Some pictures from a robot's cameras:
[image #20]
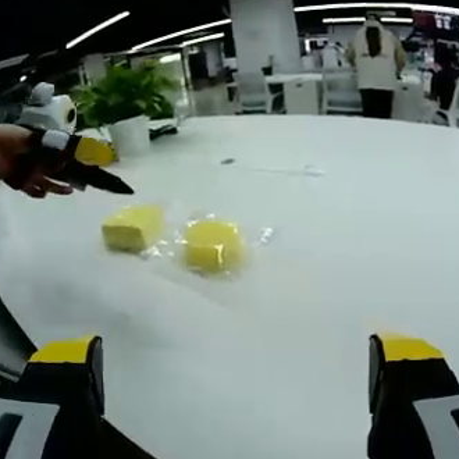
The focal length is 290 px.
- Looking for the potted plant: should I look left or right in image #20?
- Left.
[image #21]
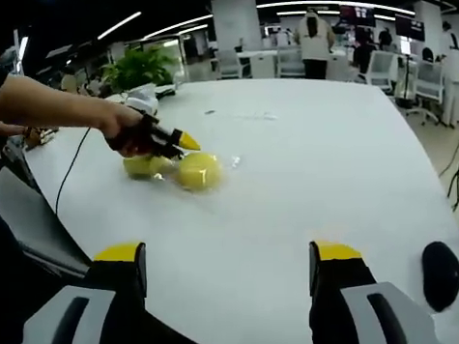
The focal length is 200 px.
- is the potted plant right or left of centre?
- Left.
